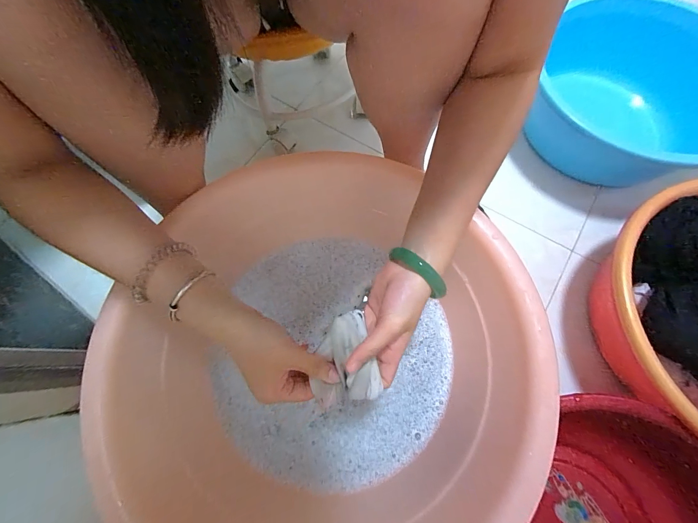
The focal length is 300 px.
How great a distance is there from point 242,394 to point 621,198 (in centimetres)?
72.6

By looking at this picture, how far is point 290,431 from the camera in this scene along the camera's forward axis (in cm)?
40.7

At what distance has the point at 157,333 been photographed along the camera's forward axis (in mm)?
361

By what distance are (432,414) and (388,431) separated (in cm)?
6.5

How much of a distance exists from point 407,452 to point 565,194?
535 mm

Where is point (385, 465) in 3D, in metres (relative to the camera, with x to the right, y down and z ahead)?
(0.048, 0.267, 0.393)

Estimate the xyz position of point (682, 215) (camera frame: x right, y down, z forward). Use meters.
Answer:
(0.436, -0.060, 0.393)

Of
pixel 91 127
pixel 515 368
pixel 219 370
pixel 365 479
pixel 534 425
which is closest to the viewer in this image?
pixel 91 127

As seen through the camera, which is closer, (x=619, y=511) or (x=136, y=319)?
(x=136, y=319)

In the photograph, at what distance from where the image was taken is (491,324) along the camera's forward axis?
352mm

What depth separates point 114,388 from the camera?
299 millimetres

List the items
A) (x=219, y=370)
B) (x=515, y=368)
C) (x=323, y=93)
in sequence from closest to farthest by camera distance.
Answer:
(x=515, y=368) < (x=219, y=370) < (x=323, y=93)

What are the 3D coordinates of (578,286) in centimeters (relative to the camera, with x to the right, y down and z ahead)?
(38.5, 4.1, 50.3)

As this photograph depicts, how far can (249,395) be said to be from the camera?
425 mm

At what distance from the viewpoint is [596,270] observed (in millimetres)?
493

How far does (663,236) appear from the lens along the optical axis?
15.96 inches

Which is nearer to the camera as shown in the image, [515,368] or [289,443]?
[515,368]

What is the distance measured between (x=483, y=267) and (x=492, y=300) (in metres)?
0.038

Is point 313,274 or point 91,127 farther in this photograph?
point 313,274

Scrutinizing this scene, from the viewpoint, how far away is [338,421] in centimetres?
40.9

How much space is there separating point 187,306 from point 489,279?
315 mm

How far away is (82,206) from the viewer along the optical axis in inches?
9.90

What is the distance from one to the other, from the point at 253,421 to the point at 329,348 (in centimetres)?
20.2
